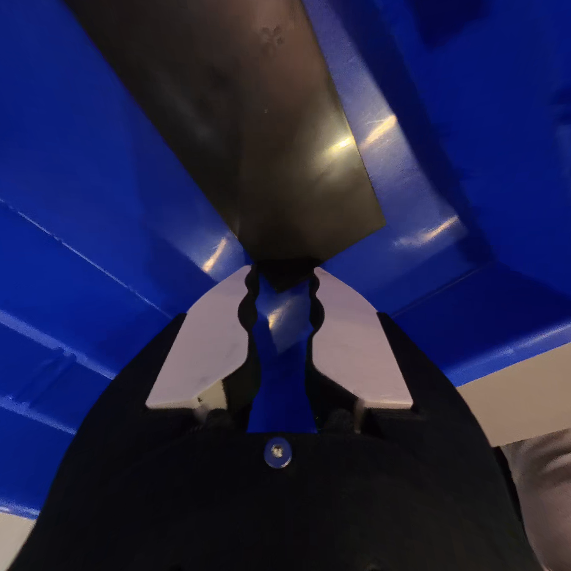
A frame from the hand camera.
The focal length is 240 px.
What's the depth of point x=41, y=149 in this frame?
a: 7 centimeters
b: 4 centimeters
c: 11 centimeters
=> c: 11 centimeters
If you measured from the camera, would point x=73, y=78 or point x=233, y=406 be closer?
a: point x=233, y=406
b: point x=73, y=78
=> a: point x=233, y=406
how far apart point x=233, y=406 and point x=41, y=149
a: 15 centimeters
b: 27 centimeters
=> a: 15 centimeters
In three-dimensional space, how far apart are point x=73, y=78 and point x=3, y=551?
a: 93 centimeters
b: 146 centimeters
c: 60 centimeters
d: 38 centimeters
=> b: 146 centimeters
Estimate, in the real 3D scene, the distance from point x=295, y=91 to point x=430, y=33.
a: 1 centimeter
b: 2 centimeters
c: 5 centimeters
=> c: 5 centimeters
Tell me how far into the scene point x=3, y=551 sits, measured from the camera.
a: 39 centimeters
b: 79 centimeters
c: 330 centimeters
d: 162 centimeters
=> b: 79 centimeters
Point x=5, y=111 and point x=430, y=33: which one is nearer to the camera?
a: point x=430, y=33
b: point x=5, y=111
=> a: point x=430, y=33
camera to point x=295, y=91 distance pls
a: 19 centimeters
b: 5 centimeters
c: 2 centimeters
d: 10 centimeters
=> d: 10 centimeters
